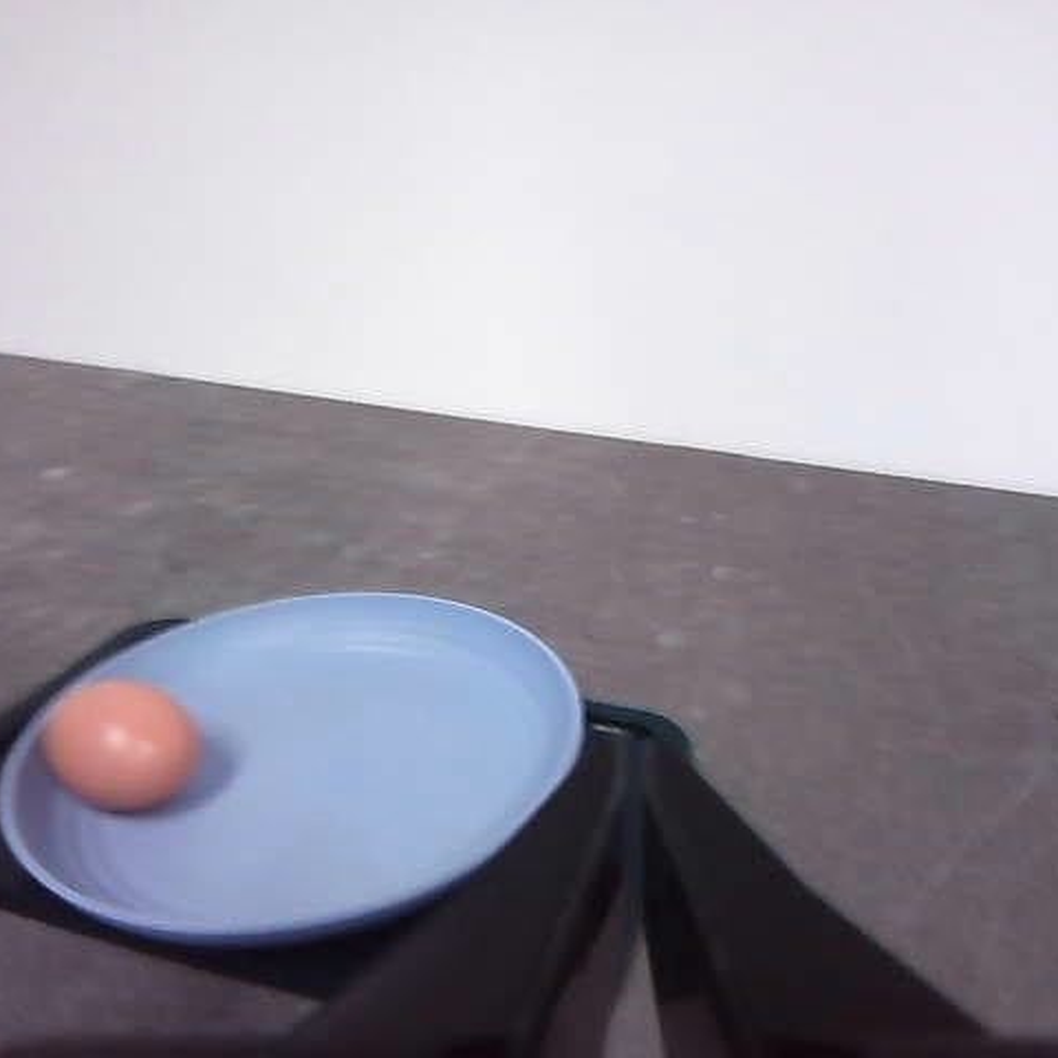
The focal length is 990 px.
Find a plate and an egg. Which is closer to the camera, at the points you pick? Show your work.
Plate: pixel (386, 732), depth ≈ 40.2 cm
Egg: pixel (117, 739), depth ≈ 34.2 cm
Compare the depths: 34.2 < 40.2
Closer to the camera: egg
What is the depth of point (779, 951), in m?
0.075
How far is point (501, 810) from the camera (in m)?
0.361
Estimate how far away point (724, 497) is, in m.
0.676
